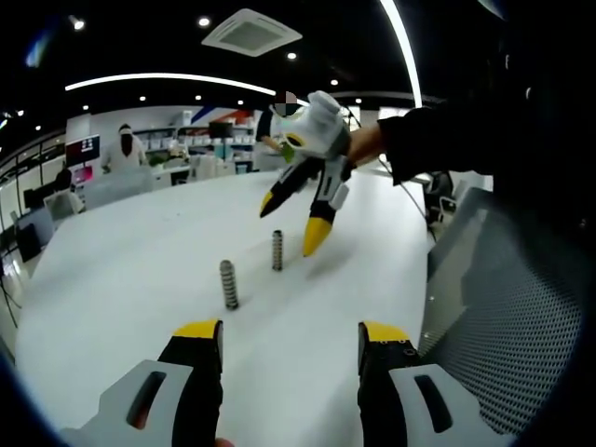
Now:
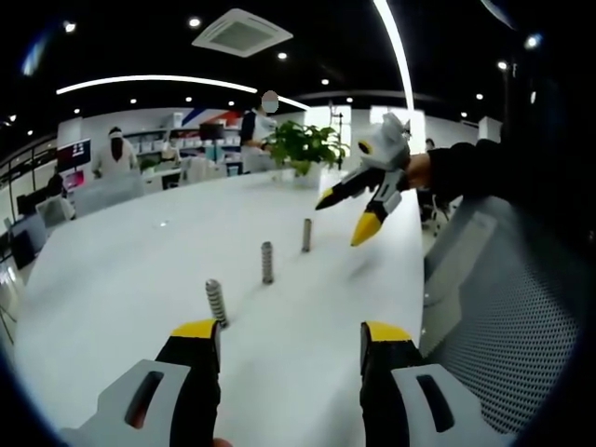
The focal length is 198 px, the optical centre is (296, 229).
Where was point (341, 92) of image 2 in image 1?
[350, 93]
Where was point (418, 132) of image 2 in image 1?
hidden
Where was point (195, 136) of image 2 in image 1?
[204, 134]
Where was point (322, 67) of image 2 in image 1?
[331, 68]
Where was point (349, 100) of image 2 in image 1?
[358, 100]
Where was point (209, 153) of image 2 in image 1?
[217, 151]
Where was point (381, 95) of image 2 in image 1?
[390, 96]
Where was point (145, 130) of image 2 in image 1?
[155, 128]
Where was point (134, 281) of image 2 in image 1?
[143, 270]
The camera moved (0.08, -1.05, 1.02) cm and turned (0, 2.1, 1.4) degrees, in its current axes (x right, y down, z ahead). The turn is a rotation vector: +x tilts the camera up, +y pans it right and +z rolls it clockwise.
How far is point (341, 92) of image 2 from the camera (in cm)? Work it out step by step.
Match in image 1: (350, 93)
Lens distortion: too large to triangulate
Estimated depth ≈ 383.1 cm
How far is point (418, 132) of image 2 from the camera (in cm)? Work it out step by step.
Match in image 1: hidden, so can't triangulate
Estimated depth ≈ 355.7 cm
